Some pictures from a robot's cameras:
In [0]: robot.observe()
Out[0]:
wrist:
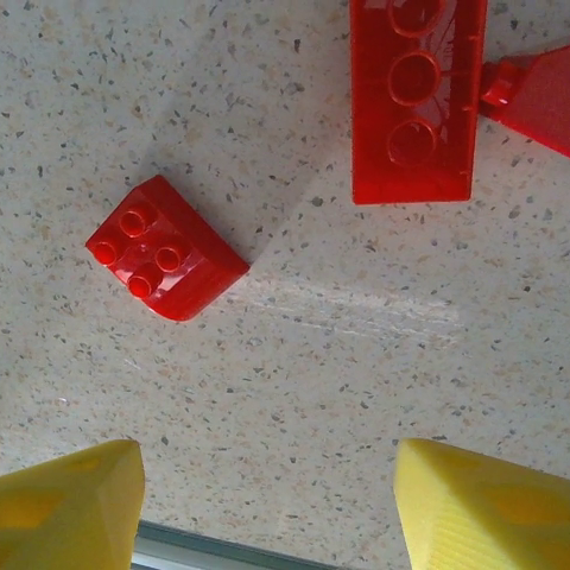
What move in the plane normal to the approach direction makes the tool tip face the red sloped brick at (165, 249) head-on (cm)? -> left by 3.3 / up by 1.6
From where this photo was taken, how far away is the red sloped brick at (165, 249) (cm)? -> 15.2
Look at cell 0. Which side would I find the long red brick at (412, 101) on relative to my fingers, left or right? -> right
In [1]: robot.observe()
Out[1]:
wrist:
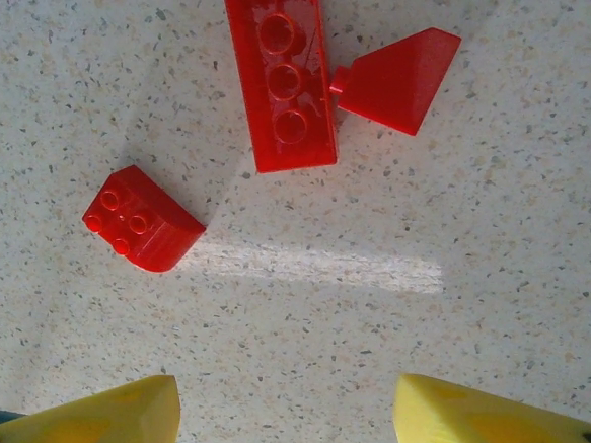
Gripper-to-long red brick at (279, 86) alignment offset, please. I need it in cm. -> left by 0.2 / up by 6.1
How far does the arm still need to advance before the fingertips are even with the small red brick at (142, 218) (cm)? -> 9.6
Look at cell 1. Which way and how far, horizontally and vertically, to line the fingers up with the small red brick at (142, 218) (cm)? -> left by 6.3 / up by 0.6
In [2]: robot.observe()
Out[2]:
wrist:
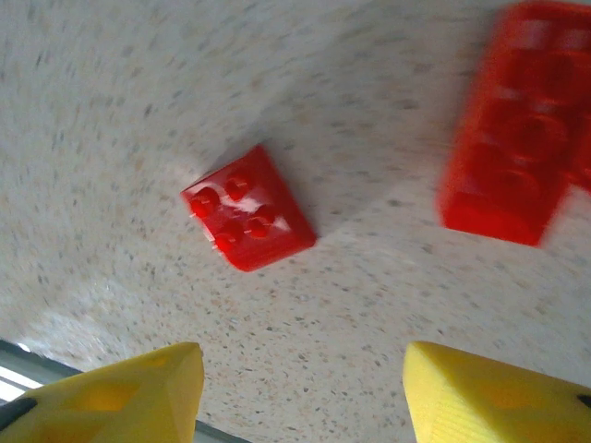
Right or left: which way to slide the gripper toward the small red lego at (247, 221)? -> left
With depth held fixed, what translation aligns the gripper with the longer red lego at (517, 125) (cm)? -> right by 6.0 / up by 5.3
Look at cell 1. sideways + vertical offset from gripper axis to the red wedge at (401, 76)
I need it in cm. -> right by 3.7 / up by 6.5
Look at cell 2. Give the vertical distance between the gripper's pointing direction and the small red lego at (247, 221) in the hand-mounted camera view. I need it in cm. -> up by 1.5
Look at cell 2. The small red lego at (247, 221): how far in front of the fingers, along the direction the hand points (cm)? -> 5.0
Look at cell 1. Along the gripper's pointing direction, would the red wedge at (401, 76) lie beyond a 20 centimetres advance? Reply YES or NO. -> NO
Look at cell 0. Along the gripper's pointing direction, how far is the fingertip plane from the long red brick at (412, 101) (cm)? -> 6.0
